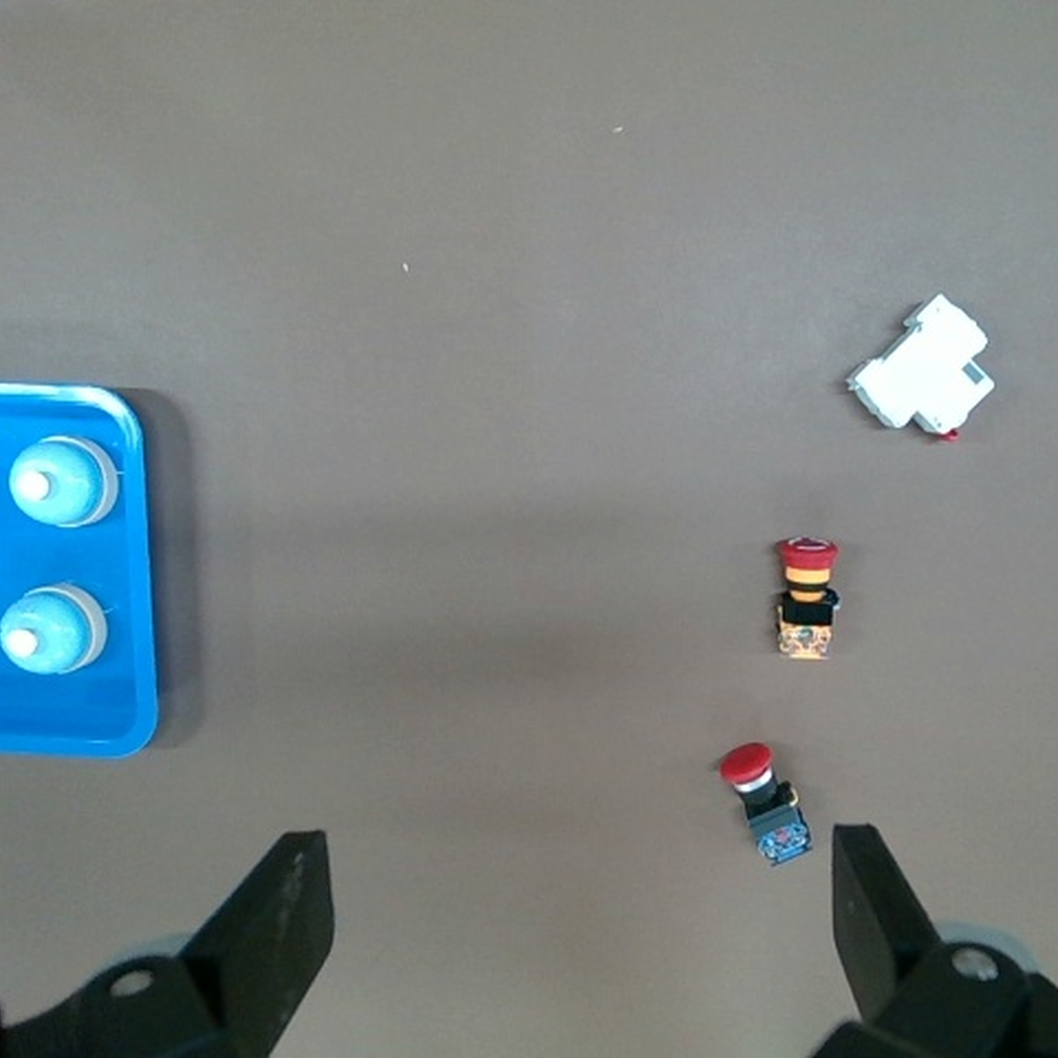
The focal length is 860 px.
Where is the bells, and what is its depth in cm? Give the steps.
Location: (49, 633)
Endpoints: (52, 587), (52, 673)
Size in the image = 673 - 587 = 86 px
True size ≈ 6.0 cm
Distance from the camera = focal length * true size / size in the image = 860 * 6.0 / 86 = 60.0 cm
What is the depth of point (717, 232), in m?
0.556
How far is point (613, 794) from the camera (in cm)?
62.2
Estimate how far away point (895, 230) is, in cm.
55.0
